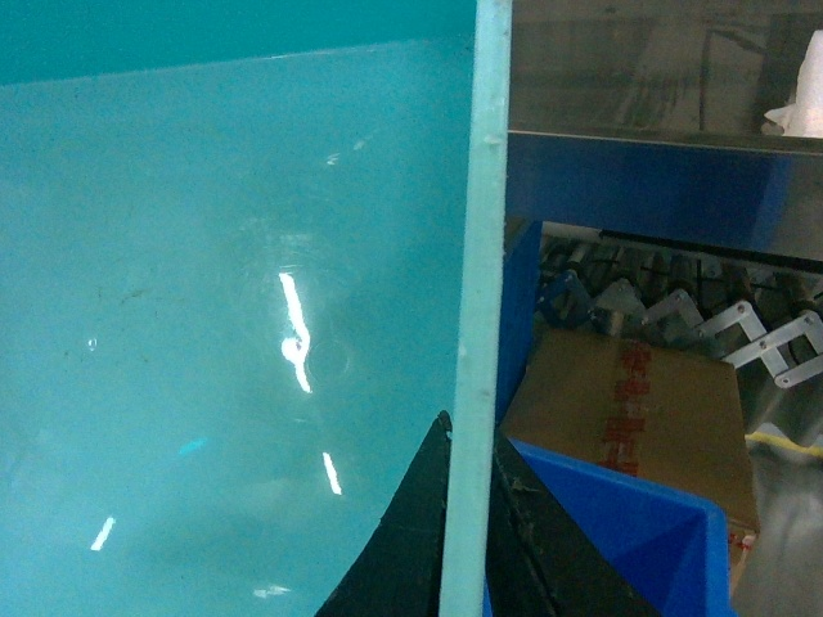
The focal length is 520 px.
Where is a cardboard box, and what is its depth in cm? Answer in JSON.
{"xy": [630, 411], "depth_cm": 87.9}
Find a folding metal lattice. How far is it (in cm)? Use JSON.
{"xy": [767, 343], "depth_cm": 98.9}
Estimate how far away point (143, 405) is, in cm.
17.5
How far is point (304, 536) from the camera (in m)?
0.159
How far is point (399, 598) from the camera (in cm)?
6.1
